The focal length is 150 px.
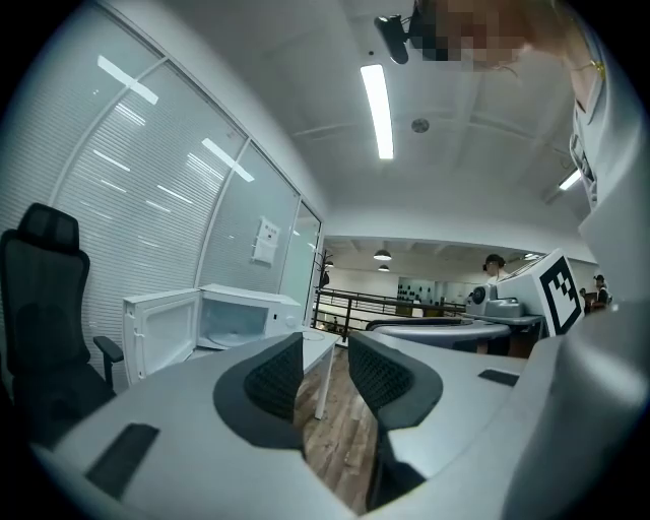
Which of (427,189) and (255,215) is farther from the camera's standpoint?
(427,189)

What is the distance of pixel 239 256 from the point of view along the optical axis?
131.4 cm

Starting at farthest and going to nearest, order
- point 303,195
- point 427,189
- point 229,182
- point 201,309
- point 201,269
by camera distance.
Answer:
point 427,189
point 303,195
point 229,182
point 201,269
point 201,309

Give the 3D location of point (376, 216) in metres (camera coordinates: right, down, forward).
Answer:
(0.928, -0.774, 2.736)

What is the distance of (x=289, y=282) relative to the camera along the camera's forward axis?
214.7 centimetres

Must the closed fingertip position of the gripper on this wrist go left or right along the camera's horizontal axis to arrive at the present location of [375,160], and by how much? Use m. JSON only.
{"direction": "right", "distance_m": 0.886}

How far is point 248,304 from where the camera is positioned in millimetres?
573

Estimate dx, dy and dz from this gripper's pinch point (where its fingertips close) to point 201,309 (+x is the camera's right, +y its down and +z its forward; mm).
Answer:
(-501, 148, 384)

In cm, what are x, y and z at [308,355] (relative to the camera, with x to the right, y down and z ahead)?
(-8.6, 46.4, 65.5)

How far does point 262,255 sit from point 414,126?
2.109 metres

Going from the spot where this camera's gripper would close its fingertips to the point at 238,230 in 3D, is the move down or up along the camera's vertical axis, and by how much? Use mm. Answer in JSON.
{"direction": "up", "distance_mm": 312}

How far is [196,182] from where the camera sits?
0.858 metres

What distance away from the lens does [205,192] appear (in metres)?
0.943

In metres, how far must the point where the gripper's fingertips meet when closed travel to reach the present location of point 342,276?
4.704

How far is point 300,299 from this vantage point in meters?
2.435

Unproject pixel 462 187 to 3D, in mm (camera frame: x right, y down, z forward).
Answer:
(2601, -1358, 2212)

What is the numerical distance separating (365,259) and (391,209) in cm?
220.3

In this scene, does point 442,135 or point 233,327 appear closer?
point 233,327

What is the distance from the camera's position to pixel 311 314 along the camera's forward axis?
2.723 metres

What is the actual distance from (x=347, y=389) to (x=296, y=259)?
1825 mm

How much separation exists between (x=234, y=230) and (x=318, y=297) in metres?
1.805

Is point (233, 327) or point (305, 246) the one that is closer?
point (233, 327)

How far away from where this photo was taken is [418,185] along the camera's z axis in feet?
8.414

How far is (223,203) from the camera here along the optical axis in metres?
1.108

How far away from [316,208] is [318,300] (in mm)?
1602

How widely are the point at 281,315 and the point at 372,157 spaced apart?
2.913 metres

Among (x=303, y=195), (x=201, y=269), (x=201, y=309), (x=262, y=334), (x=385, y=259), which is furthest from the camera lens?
(x=385, y=259)
